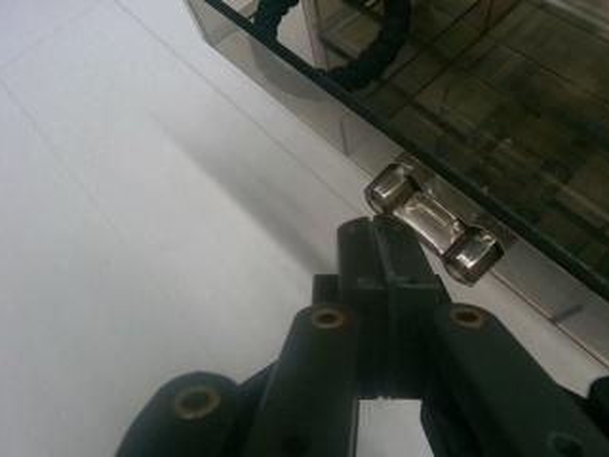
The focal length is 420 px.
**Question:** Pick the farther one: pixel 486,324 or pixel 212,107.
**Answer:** pixel 212,107

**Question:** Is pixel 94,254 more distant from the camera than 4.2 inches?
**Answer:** yes

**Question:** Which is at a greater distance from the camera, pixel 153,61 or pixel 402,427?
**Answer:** pixel 153,61

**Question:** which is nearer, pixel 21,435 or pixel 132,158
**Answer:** pixel 21,435

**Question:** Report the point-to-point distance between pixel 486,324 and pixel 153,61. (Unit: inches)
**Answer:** 10.2

